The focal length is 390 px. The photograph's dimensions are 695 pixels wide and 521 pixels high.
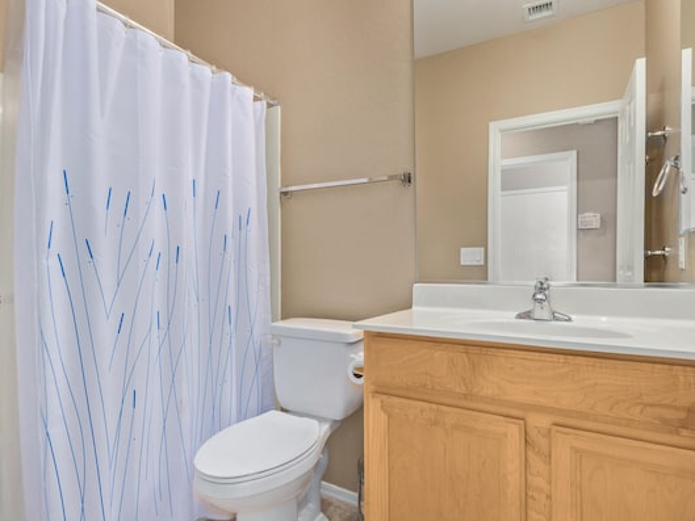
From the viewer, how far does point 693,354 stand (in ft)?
2.68

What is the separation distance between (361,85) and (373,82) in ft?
0.19

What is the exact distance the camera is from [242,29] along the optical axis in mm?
2093

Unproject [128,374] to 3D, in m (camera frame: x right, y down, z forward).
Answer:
(-0.71, 0.37, 1.23)

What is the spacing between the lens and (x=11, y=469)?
1.02 metres

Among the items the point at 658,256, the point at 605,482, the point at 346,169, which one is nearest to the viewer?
the point at 605,482

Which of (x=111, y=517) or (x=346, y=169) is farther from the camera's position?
(x=346, y=169)

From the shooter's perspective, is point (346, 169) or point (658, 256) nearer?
point (658, 256)

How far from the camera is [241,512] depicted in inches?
46.5

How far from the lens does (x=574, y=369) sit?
930 mm

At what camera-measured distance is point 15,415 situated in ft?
3.33

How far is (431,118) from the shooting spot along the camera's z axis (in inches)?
63.8

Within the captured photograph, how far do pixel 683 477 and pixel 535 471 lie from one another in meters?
0.27

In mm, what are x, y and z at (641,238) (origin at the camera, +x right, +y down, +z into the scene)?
(964, -72, 1363)

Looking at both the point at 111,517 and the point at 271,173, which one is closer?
the point at 111,517

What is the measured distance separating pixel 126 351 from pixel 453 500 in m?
1.07

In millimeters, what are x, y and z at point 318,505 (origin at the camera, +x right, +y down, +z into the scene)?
(-124, 1023, 1619)

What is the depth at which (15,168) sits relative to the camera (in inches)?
39.6

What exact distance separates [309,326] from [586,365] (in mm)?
986

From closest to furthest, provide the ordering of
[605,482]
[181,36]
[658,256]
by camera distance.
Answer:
[605,482] < [658,256] < [181,36]

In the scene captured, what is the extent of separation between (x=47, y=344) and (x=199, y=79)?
1.08 meters

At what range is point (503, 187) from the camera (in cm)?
154

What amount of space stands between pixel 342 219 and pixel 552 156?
2.79ft
